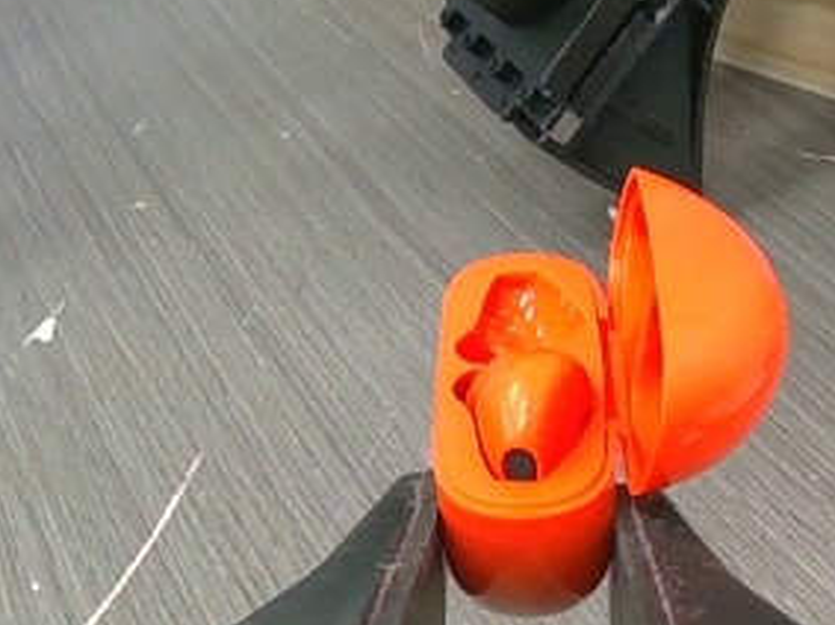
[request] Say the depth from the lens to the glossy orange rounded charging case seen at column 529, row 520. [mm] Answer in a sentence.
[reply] The distance from the camera to the glossy orange rounded charging case seen at column 529, row 520 is 121 mm.
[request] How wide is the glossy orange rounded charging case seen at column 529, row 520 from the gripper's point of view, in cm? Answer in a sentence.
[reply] The width across the glossy orange rounded charging case seen at column 529, row 520 works out to 4.5 cm.
